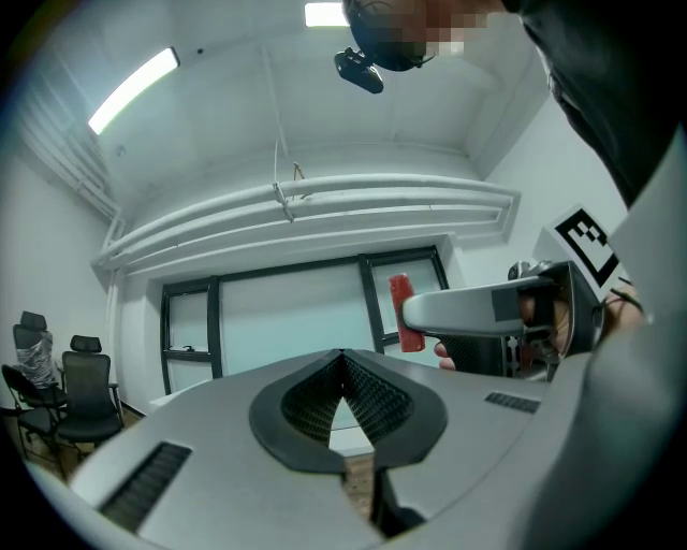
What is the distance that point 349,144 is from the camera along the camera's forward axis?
176.3 cm

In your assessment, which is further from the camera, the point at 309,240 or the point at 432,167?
the point at 432,167

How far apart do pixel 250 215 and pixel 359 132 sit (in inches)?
66.76

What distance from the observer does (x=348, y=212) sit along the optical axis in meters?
1.378

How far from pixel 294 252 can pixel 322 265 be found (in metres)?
0.366

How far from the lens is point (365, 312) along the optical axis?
1.589 meters

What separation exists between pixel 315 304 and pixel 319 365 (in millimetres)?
1547

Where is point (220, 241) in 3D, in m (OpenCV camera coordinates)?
(-1.185, -0.317, 1.340)

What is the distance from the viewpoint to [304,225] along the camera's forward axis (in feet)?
4.602

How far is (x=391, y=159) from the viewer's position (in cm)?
171.2

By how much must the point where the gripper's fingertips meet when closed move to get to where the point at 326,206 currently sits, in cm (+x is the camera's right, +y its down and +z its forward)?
(-13.4, -57.4, 109.0)

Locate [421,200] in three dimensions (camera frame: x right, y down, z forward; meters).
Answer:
(0.673, -0.635, 1.251)

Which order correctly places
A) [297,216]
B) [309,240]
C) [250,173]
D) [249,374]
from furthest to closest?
1. [250,173]
2. [309,240]
3. [297,216]
4. [249,374]

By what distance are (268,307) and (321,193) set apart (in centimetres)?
120.0

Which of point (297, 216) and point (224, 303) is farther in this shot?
point (224, 303)

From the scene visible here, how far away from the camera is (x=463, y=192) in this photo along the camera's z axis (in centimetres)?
128.9

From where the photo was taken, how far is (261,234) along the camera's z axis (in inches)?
55.14

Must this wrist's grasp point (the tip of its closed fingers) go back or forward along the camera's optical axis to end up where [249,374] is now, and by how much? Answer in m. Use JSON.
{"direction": "back", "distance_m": 0.037}

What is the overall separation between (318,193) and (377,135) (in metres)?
1.425

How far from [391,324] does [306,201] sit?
1357 mm

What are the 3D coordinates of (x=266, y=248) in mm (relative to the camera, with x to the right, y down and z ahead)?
(-699, -231, 1398)

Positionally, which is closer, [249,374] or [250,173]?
[249,374]

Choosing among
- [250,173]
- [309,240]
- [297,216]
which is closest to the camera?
[297,216]

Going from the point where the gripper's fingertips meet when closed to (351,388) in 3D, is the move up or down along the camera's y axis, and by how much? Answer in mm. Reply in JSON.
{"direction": "down", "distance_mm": 23}

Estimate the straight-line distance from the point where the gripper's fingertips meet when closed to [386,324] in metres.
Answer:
1.556

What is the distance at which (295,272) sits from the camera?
1674mm

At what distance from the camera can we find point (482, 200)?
51.77 inches
